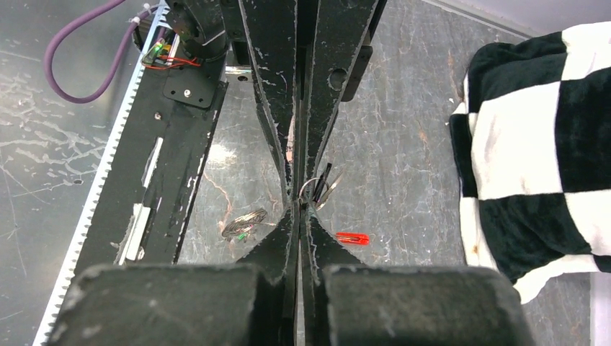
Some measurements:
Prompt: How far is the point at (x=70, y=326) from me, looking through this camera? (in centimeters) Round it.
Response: 3 cm

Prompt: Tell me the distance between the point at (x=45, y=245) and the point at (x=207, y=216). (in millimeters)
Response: 197 mm

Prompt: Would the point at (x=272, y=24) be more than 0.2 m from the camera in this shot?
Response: No

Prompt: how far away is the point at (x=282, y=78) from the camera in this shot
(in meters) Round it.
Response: 0.13 m

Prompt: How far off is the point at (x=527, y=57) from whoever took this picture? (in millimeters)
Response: 519 mm

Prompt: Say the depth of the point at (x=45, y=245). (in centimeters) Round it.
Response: 39 cm

